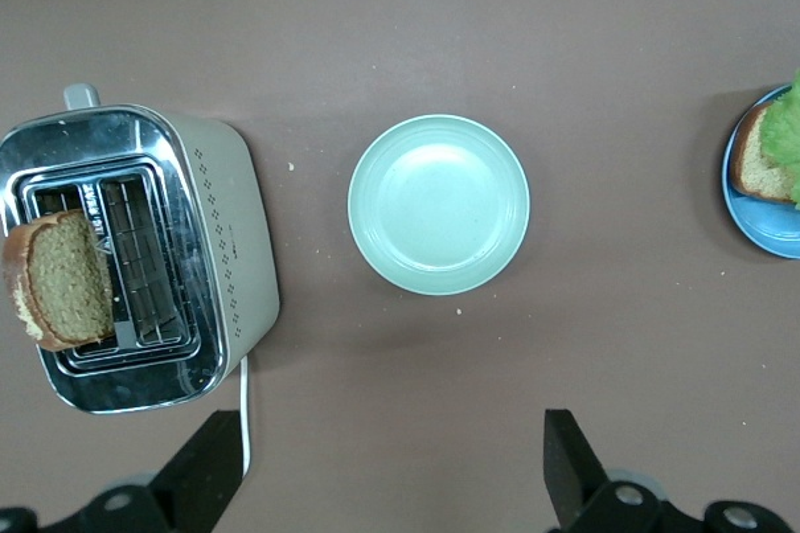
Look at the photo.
Q: If x were measured leftward from the right edge, which of the toaster and the image centre would have the higher x, the object or the centre?
A: The object
Q: Pushed sideways the short way to the frame's border, which border does the toaster hit, left or right?
A: Left
